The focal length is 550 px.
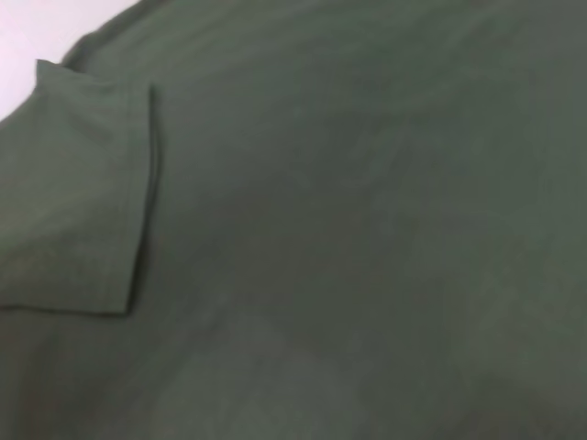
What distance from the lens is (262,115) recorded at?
0.392 metres

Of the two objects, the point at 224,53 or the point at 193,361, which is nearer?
the point at 193,361

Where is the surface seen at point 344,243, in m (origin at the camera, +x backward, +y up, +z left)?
(-0.327, -0.013, -0.027)

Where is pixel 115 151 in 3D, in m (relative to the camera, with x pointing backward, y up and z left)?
(-0.381, 0.048, 0.125)

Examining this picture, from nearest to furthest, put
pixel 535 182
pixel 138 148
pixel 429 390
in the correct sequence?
1. pixel 429 390
2. pixel 535 182
3. pixel 138 148

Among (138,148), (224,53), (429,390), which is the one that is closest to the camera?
(429,390)

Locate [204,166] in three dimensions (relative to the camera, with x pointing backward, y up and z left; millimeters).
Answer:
(-370, 37, 62)

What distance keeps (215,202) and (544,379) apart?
0.210 meters

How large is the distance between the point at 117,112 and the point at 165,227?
11.2 cm

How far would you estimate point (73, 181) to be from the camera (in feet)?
1.214

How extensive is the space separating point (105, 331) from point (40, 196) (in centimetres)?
11.3

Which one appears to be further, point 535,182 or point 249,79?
point 249,79

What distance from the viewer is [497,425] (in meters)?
0.263

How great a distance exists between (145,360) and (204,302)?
43 mm

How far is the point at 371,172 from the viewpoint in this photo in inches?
13.95

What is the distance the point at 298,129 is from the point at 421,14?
14.9cm

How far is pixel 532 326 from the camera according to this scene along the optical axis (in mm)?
288

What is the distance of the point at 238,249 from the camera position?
331 millimetres

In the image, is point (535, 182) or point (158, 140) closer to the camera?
point (535, 182)

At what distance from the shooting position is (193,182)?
1.189 ft

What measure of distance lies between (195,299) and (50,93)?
0.211 meters

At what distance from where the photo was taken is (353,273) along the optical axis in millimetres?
315

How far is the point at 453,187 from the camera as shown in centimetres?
34.2
